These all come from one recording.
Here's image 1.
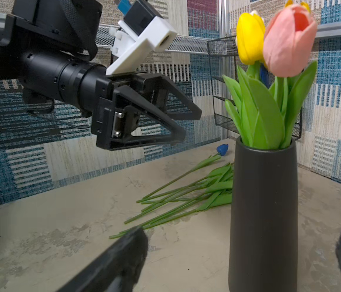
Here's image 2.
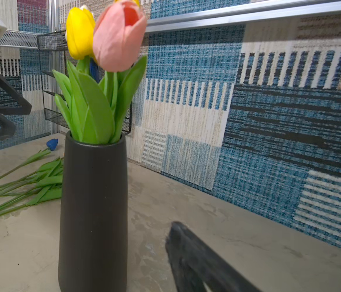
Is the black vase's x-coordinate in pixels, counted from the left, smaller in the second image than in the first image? yes
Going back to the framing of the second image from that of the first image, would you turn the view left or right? right
